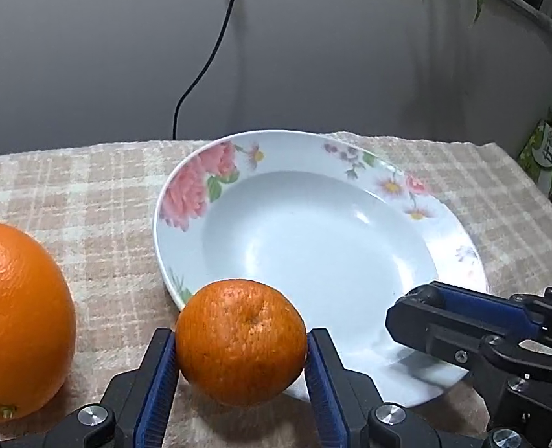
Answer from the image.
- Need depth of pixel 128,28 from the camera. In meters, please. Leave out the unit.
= 0.341
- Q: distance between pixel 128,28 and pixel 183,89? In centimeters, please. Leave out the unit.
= 9.7
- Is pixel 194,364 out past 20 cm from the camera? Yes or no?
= no
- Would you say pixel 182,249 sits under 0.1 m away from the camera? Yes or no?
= no
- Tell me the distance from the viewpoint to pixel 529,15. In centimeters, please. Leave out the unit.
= 49.2
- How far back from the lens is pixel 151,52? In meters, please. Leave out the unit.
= 0.370
